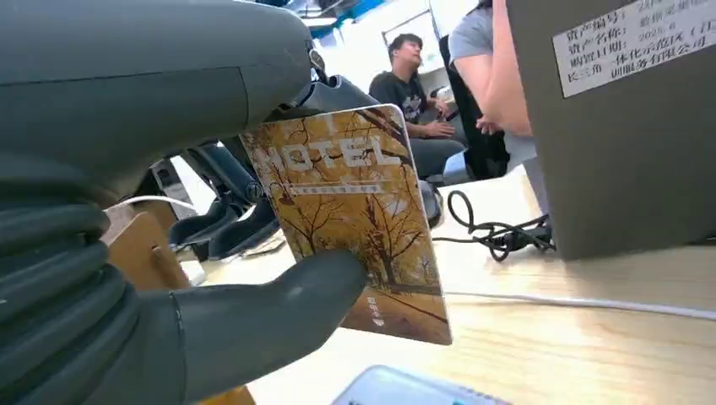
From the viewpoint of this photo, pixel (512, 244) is 0.248 m away.
